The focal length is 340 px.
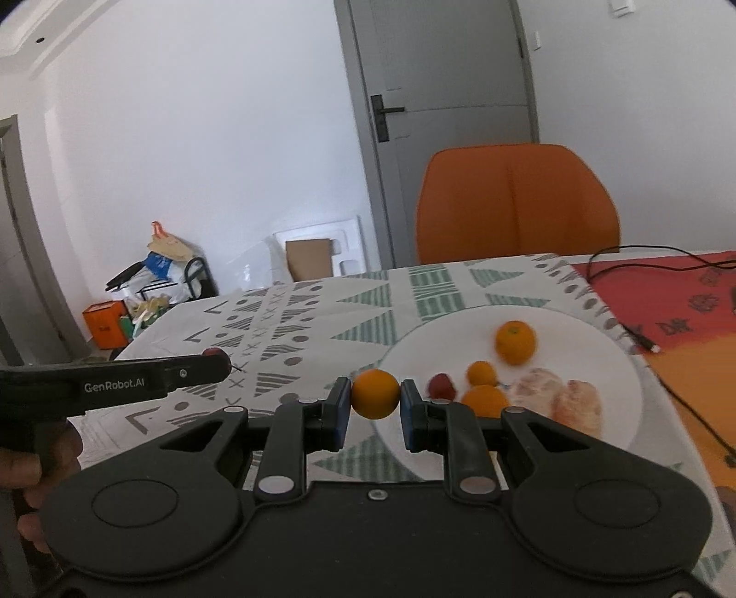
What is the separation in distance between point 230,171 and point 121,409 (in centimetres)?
157.4

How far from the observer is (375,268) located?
5.858ft

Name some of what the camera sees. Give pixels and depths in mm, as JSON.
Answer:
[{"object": "plate", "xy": [612, 368], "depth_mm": 222}, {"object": "orange", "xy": [375, 393], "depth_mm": 123}]

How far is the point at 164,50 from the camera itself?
1.218 m

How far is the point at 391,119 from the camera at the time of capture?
4.692 ft

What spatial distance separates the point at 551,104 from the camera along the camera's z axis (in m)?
1.178

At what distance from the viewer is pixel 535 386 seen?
23.7 centimetres

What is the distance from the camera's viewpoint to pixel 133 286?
5.472 feet

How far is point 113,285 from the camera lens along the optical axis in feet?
5.280

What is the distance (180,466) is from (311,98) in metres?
1.701

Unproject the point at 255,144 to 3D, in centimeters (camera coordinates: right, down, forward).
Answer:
(-61.4, -80.2, 150.7)

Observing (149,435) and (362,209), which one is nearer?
(149,435)

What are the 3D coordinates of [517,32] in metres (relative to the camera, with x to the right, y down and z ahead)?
(0.671, -1.310, 1.163)

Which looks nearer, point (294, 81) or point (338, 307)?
point (338, 307)

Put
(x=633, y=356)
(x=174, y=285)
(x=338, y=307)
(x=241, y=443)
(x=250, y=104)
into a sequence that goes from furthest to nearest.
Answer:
(x=174, y=285) > (x=250, y=104) > (x=338, y=307) > (x=633, y=356) > (x=241, y=443)

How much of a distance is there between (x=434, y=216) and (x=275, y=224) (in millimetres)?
1241

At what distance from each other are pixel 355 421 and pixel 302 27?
174.0 cm

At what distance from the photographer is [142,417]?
0.295m
